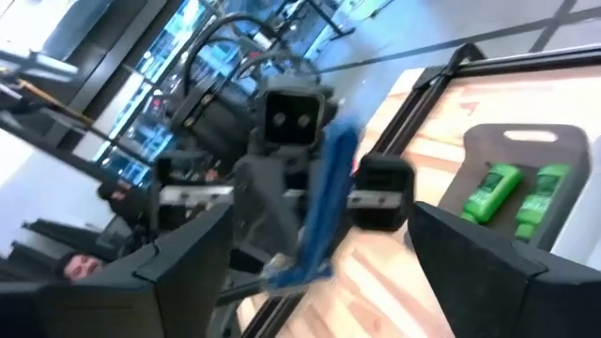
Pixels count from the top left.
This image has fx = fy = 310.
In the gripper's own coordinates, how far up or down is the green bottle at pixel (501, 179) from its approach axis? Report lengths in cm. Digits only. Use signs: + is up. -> -9.6
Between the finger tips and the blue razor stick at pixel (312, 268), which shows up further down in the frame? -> The blue razor stick at pixel (312, 268).
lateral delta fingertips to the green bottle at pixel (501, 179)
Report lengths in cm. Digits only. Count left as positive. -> -24.9
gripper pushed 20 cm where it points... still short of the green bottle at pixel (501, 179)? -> Yes.
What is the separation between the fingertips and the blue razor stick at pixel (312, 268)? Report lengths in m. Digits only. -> 0.045
